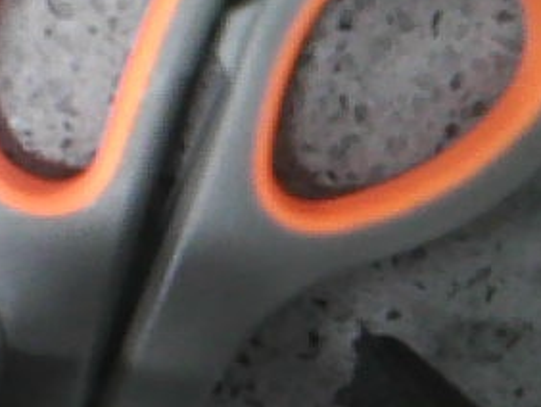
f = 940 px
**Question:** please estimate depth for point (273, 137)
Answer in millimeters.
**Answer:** I'd estimate 110 mm.

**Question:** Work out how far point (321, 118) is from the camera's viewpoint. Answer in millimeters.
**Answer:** It's about 117 mm away.

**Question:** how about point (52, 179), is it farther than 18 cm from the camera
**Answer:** No

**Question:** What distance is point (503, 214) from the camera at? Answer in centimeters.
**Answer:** Estimated at 12.4 cm.

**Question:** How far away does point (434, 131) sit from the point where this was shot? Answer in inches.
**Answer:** About 4.7 in.

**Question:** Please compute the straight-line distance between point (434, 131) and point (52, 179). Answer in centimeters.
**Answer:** I get 4.7 cm.

